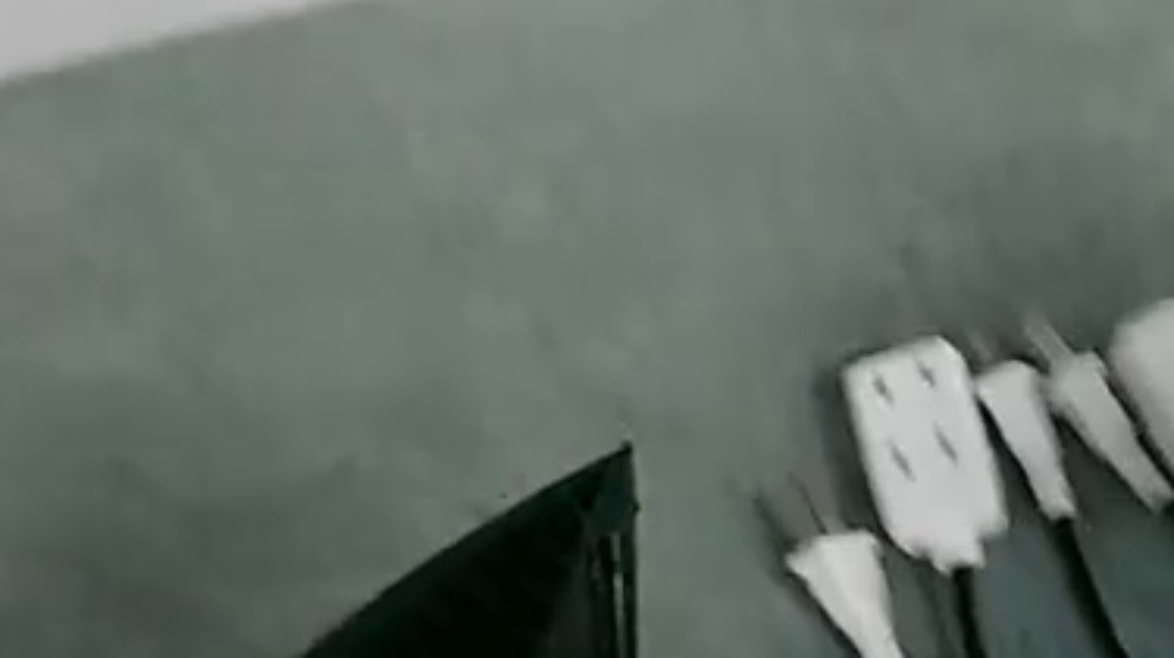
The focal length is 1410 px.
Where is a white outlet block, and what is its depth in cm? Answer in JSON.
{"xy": [918, 430], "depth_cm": 35.2}
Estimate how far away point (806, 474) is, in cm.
37.5
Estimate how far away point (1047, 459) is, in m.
0.353
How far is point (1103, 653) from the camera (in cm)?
33.7
